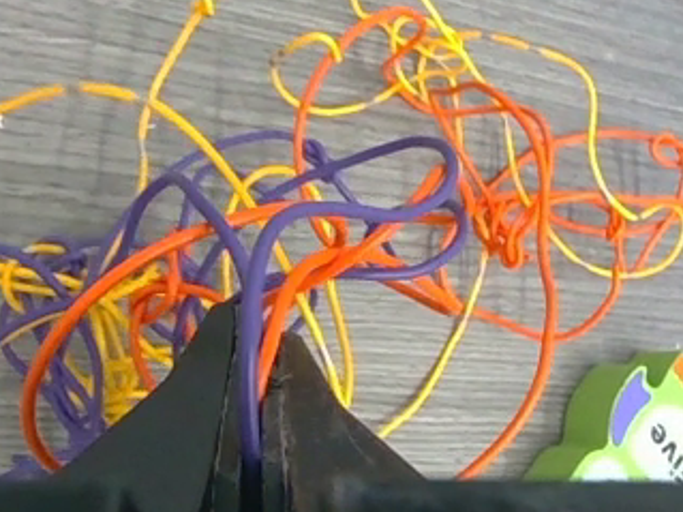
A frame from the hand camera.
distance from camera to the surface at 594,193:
11.5 inches.
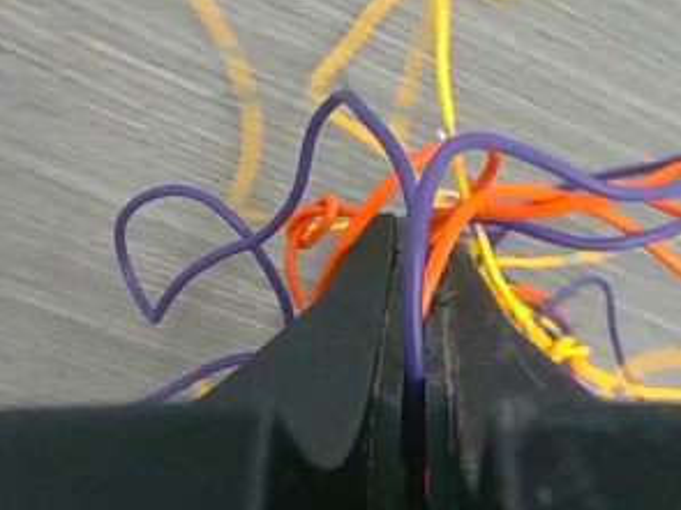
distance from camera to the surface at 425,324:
4.3 inches.
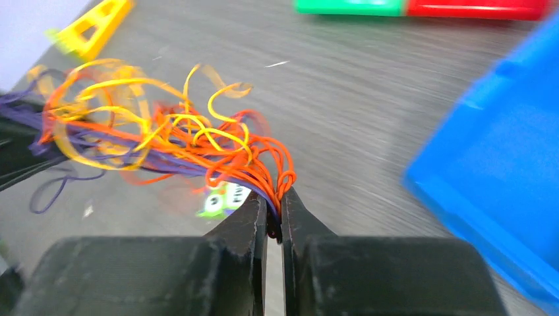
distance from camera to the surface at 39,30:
21.1 inches.
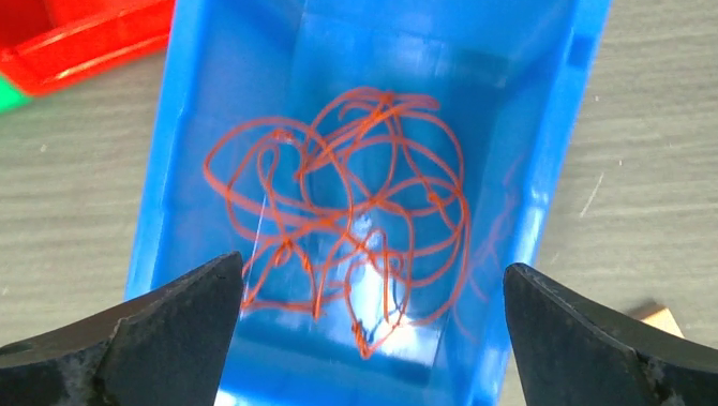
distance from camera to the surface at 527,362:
4.8 inches.
